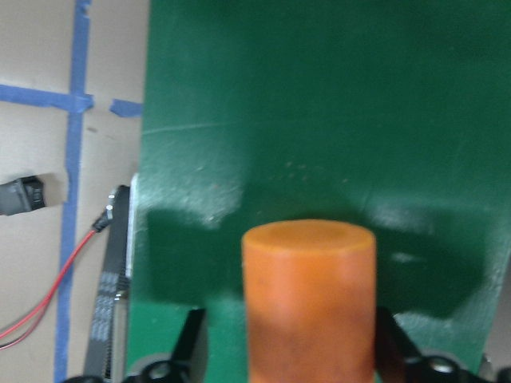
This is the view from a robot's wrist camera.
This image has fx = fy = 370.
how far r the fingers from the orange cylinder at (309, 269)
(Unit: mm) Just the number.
55
